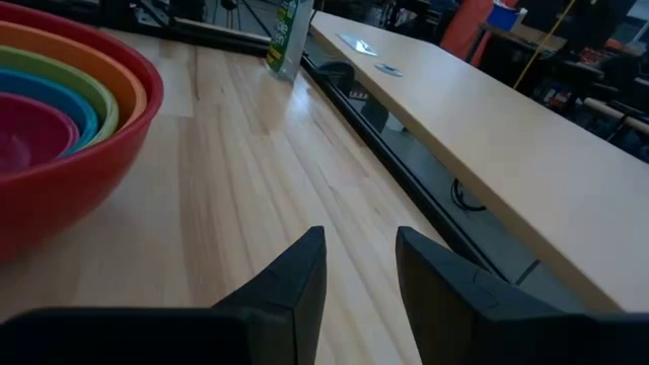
Which one's nearer, point (93, 205) or point (591, 41)?
Point (93, 205)

How far from the camera would you say point (224, 28) is? I need it in centimeters.
67.1 centimeters

In this photo, does point (279, 187) lie less than 81 centimeters from the point the shot was taken from? Return a boolean.
True

Checking: how far is point (368, 205) from my camera right now? I need it in centimeters.
38.9 centimeters

